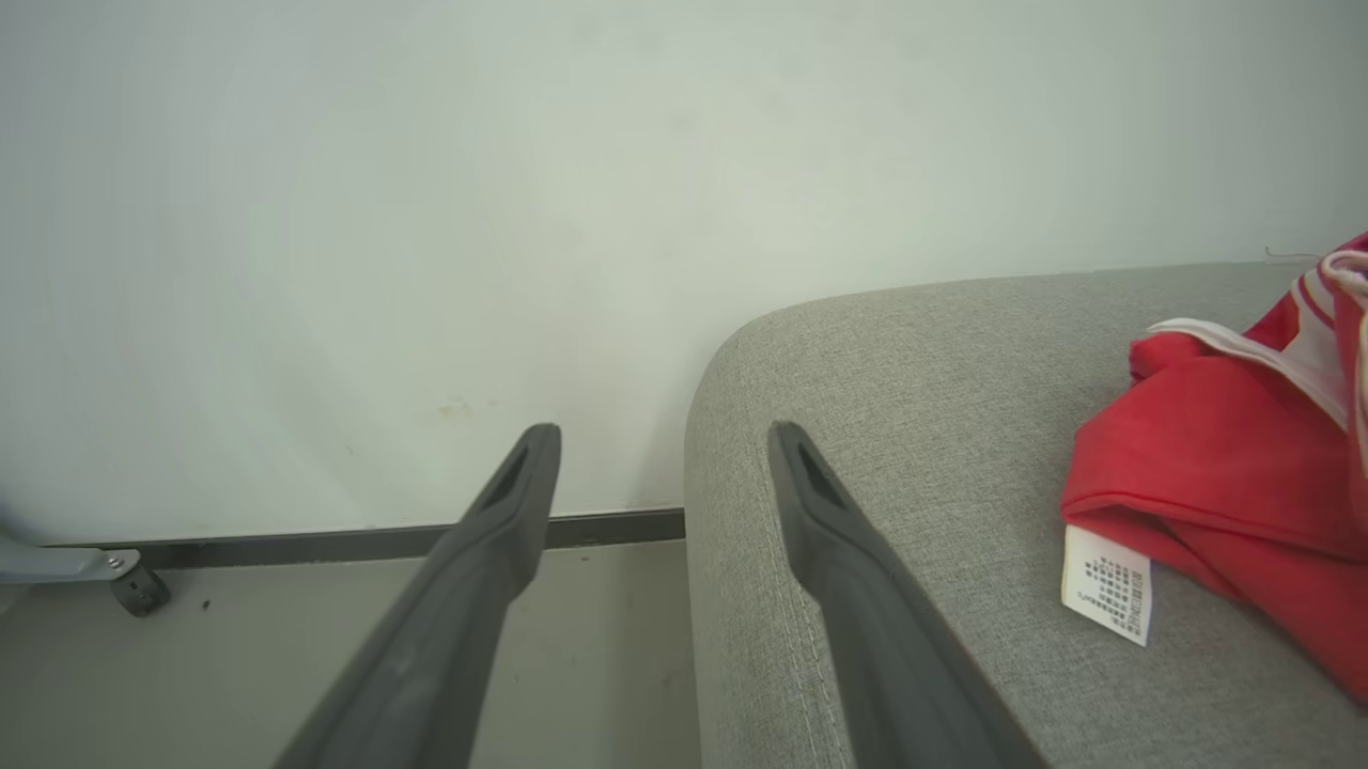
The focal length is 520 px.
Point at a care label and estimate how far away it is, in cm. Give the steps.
Location: (1107, 584)
Edge pixels: (1063, 566), (1151, 605)
Size in the image = sqrt((1151 - 1063)^2 + (605 - 566)^2) = 96 px
Actual size ≈ 2.7 cm
Depth = focal length * actual size / size in the image = 520 * 2.7 / 96 = 14.6 cm
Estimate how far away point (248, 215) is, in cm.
40.9
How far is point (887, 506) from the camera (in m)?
0.209
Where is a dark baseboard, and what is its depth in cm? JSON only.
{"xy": [354, 538], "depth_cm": 64.0}
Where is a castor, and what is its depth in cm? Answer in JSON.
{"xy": [138, 589], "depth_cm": 59.6}
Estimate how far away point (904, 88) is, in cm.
36.3
